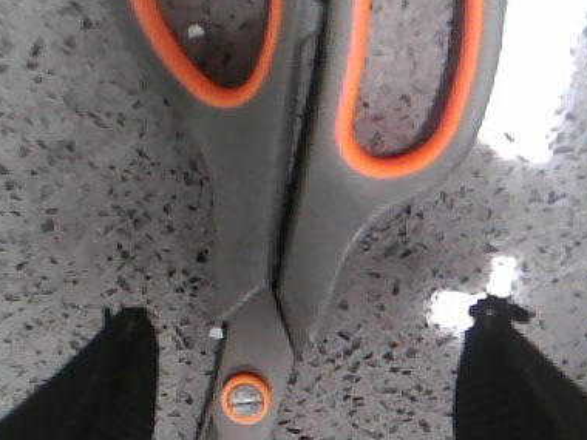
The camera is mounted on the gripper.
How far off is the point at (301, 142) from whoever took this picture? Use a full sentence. The z-distance from the camera to the point at (301, 142) is 15.3 centimetres.
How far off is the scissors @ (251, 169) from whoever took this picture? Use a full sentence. The z-distance from the camera to the scissors @ (251, 169) is 15.2 centimetres.
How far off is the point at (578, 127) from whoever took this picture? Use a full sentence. The z-distance from the camera to the point at (578, 127) is 15.4 centimetres.
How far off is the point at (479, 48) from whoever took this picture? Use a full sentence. The z-distance from the camera to the point at (479, 48) is 14.2 centimetres.
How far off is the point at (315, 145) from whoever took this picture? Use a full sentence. The z-distance from the camera to the point at (315, 145) is 15.0 centimetres.
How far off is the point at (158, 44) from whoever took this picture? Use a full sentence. The z-distance from the camera to the point at (158, 44) is 14.8 centimetres.
